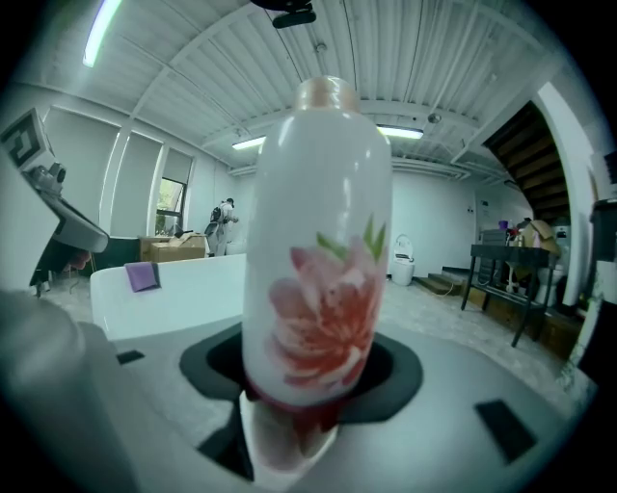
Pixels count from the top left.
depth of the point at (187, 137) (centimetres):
207
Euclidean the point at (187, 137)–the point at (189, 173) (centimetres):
79
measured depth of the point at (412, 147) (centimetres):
215
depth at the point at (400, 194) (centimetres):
264
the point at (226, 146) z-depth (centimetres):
270
